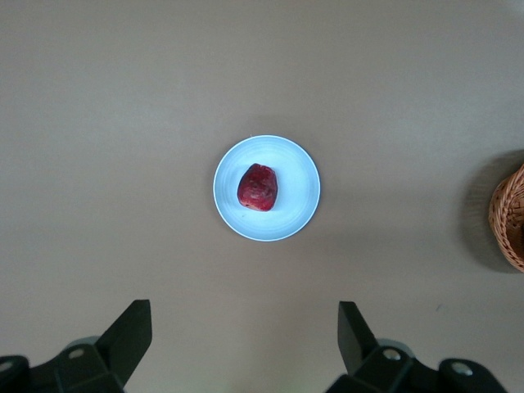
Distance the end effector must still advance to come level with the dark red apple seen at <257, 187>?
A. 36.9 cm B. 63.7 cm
A
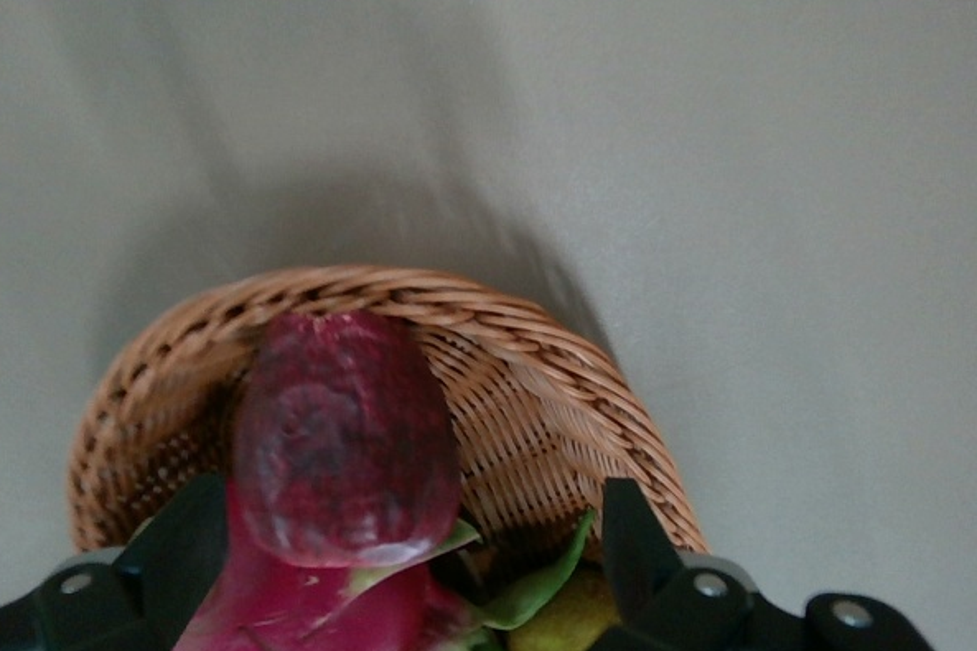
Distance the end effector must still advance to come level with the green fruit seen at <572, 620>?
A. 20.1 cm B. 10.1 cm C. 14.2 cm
B
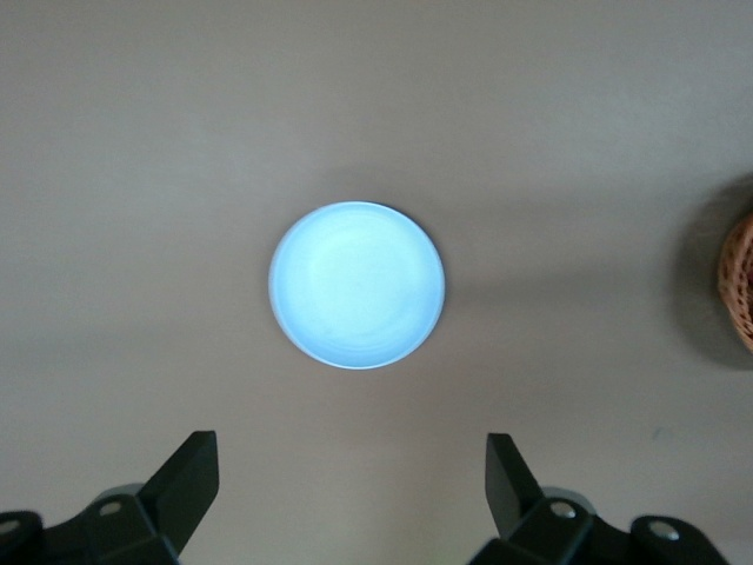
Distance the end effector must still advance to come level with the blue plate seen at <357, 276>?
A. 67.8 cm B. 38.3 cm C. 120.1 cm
B
